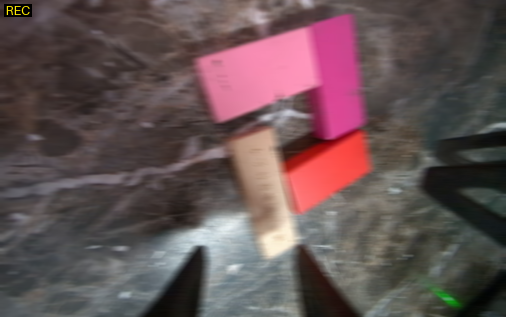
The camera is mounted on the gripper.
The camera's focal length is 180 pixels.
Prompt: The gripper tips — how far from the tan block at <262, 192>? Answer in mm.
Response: Approximately 32 mm.

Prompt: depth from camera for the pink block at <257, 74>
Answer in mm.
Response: Approximately 88 mm.

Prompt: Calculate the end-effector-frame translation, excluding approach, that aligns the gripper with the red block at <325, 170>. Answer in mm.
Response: Right 49 mm and up 29 mm.

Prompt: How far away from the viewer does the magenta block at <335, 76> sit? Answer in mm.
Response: Approximately 101 mm.

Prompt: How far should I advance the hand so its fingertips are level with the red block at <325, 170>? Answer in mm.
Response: Approximately 33 mm.

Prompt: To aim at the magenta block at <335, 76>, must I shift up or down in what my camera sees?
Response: Up.

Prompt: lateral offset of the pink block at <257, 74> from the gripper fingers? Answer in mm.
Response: Right 4 mm.

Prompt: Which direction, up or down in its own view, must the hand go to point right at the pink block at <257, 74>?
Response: Up.

